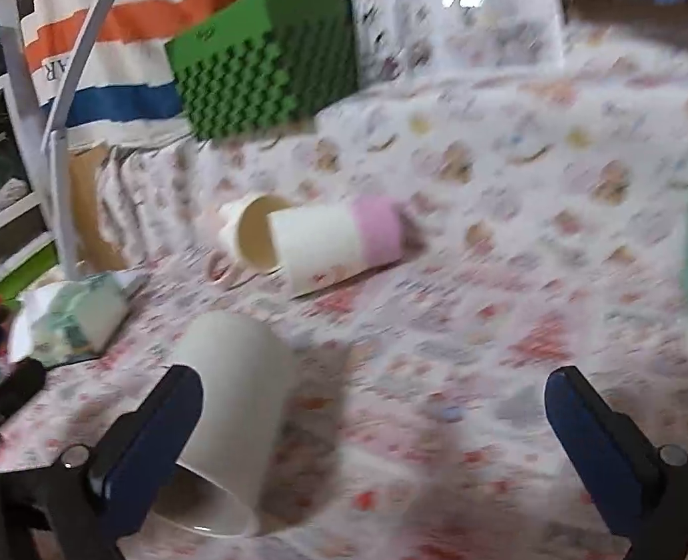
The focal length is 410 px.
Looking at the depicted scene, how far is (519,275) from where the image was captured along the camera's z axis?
1.027ft

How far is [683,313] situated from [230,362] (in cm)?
29.5

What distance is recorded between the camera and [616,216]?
265 mm

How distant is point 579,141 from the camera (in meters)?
0.25

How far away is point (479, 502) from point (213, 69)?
428 millimetres

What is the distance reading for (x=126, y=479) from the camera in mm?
68

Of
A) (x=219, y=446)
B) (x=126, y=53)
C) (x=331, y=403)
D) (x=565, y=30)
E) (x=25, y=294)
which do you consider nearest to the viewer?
(x=219, y=446)

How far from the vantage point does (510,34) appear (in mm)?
314

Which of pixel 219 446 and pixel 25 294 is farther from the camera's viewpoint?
pixel 25 294

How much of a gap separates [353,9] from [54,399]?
20.43 inches

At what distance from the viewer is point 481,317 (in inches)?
11.15

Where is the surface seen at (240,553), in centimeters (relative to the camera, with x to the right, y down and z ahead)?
(-5.5, 14.0, 17.1)

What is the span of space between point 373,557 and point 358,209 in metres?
0.27

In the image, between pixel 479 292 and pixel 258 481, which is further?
pixel 479 292

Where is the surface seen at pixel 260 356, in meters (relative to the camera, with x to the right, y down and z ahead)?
(-0.045, 0.041, 0.214)

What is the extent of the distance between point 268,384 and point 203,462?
62mm

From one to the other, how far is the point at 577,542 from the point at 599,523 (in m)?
0.01

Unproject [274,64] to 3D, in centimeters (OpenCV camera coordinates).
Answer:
(-6.6, -19.2, 32.9)

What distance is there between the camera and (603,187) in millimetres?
260

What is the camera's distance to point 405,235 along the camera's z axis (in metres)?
0.39

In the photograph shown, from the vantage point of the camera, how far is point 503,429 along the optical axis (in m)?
0.20

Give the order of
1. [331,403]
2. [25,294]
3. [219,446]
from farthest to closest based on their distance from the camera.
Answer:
[25,294], [331,403], [219,446]

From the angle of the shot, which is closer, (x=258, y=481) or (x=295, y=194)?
(x=258, y=481)
